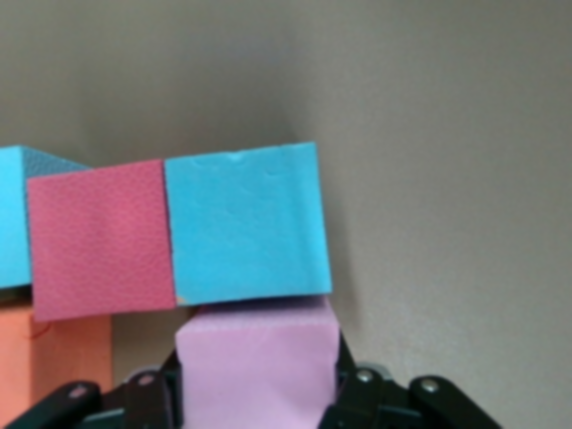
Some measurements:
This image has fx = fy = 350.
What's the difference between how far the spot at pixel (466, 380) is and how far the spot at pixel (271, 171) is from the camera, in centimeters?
It's 4.4 cm deeper.
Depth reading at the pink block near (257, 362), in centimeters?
Its depth is about 11.9 cm.
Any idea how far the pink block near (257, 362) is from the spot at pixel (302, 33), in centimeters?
Around 17.7 cm, point to point.
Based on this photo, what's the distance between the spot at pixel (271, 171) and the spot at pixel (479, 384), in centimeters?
The distance is about 15.4 cm.
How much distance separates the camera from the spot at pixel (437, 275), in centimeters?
I'd estimate 18.2 cm.
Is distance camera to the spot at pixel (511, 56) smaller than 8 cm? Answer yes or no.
no
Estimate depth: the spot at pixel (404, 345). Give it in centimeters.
18.1 cm, roughly.
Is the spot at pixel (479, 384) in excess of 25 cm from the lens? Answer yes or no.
no
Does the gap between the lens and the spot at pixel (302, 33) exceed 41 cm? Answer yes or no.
no
